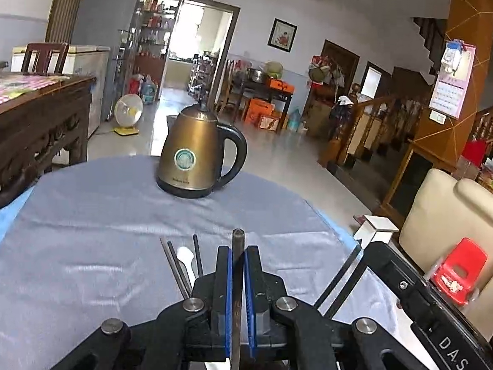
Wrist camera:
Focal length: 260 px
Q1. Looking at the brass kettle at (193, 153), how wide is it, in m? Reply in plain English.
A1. Something like 0.196 m.

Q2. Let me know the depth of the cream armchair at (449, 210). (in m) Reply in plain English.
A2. That's 1.356 m.

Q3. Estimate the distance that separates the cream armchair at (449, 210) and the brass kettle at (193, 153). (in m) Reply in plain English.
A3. About 1.797 m apart.

